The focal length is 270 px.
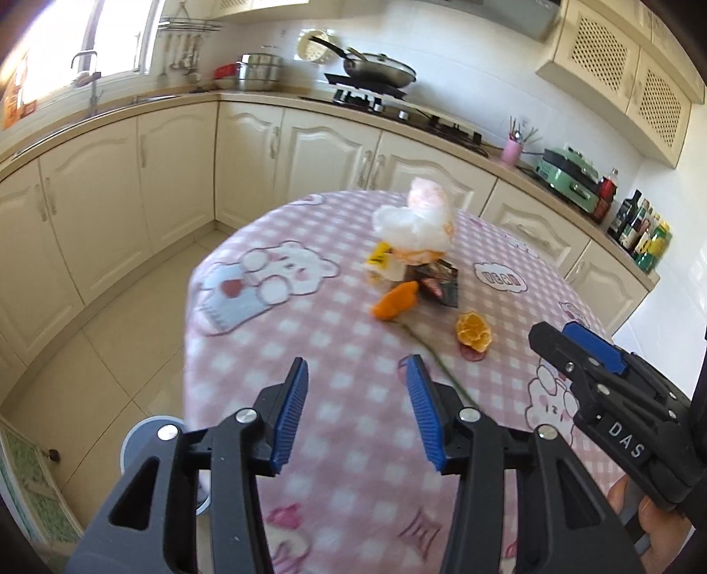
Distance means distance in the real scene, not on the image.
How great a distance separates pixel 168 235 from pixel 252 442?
136.9 centimetres

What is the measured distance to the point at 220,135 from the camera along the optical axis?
39.73 inches

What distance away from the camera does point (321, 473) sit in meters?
0.122

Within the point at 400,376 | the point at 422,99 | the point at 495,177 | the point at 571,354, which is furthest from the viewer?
the point at 422,99

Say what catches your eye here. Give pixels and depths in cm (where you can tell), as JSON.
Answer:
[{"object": "dark snack wrapper", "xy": [440, 283]}, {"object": "pink checked cloth", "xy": [309, 442], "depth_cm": 13.4}, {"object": "round white bin", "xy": [143, 439]}, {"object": "thin green stem", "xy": [439, 362], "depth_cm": 19.8}, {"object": "pan", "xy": [376, 71], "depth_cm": 82.1}, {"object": "crumpled white plastic bag", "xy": [416, 221], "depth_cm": 21.0}]

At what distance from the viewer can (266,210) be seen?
3.841 ft

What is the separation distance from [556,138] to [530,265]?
1133 mm

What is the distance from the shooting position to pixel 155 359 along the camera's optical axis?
779 mm

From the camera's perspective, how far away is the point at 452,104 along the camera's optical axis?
3.417ft

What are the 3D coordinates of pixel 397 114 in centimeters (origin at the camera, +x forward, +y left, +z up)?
(87.5, -15.8, 69.6)

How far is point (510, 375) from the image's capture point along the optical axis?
203 mm

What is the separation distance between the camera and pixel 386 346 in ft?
0.647

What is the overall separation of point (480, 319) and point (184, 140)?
127.2cm

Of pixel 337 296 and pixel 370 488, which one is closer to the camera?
pixel 370 488

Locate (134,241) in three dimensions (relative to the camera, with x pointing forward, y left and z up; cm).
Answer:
(87.8, 96.4, 23.5)

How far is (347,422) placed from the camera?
14.8 cm

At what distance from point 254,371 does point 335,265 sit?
5.13 inches

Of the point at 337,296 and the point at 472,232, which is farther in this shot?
the point at 472,232
